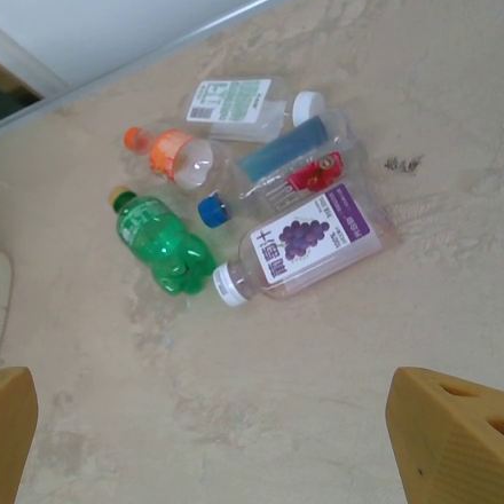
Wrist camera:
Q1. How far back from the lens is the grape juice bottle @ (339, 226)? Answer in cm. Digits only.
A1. 37

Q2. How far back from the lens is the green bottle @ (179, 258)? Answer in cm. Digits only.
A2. 43

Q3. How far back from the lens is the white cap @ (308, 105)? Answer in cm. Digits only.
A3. 43

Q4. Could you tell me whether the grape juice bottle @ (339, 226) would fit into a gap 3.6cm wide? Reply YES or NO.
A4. NO

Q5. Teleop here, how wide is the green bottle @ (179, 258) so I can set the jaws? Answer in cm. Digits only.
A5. 6

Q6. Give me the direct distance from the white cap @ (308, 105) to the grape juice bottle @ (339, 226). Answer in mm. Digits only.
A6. 131

